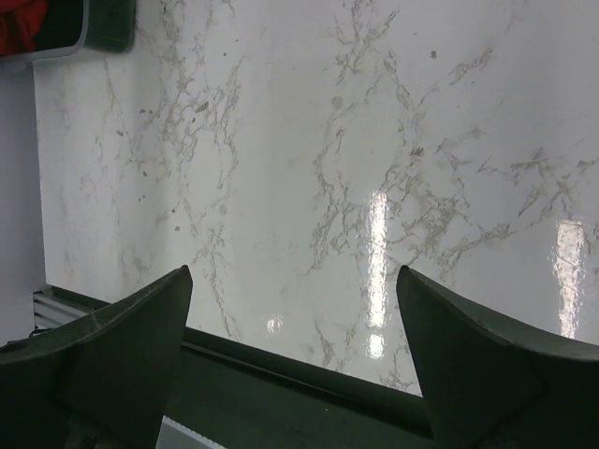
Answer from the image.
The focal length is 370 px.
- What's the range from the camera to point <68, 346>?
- 7.3cm
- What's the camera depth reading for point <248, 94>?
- 42.6cm
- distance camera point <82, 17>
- 49.1cm
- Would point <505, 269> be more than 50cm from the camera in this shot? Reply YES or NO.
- NO
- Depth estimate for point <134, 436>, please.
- 9.8cm
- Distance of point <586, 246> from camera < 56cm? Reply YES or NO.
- YES
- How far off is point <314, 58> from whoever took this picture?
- 37.6cm
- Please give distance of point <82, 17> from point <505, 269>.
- 59.3cm
